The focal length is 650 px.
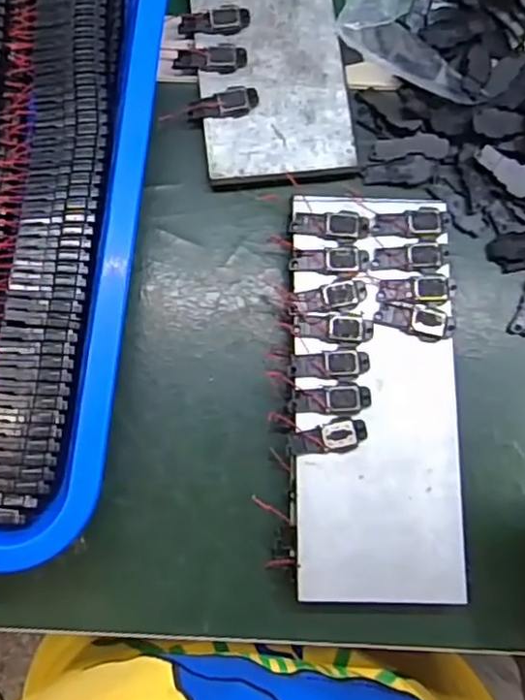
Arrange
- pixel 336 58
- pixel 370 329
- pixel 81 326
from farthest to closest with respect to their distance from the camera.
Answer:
pixel 336 58 > pixel 370 329 > pixel 81 326

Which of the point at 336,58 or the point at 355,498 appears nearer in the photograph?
the point at 355,498

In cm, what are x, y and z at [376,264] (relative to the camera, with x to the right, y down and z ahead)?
(5.6, -4.4, 34.3)

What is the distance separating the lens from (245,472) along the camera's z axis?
33.4cm

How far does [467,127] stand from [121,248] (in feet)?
0.661

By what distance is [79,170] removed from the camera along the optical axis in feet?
1.028

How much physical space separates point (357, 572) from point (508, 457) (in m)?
0.099

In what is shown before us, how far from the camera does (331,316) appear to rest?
33.4 centimetres

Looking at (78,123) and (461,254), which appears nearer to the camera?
(78,123)

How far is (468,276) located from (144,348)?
17.7cm

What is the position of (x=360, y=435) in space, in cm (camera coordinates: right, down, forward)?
(4.6, 4.2, 32.6)

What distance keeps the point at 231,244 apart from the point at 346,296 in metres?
0.068

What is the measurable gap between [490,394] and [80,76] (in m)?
0.264

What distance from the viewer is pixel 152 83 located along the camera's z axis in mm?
316

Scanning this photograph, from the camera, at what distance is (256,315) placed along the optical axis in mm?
348

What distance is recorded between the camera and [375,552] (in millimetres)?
323

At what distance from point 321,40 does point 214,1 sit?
64mm

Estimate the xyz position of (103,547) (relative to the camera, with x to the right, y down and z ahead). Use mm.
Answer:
(-81, 100, 322)

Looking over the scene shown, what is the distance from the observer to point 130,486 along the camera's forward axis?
0.327 metres

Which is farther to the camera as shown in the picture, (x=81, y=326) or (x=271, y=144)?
(x=271, y=144)

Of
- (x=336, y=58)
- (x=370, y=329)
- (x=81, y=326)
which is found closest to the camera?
(x=81, y=326)

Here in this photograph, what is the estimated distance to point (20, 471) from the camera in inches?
11.39

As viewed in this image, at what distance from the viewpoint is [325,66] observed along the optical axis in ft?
1.208
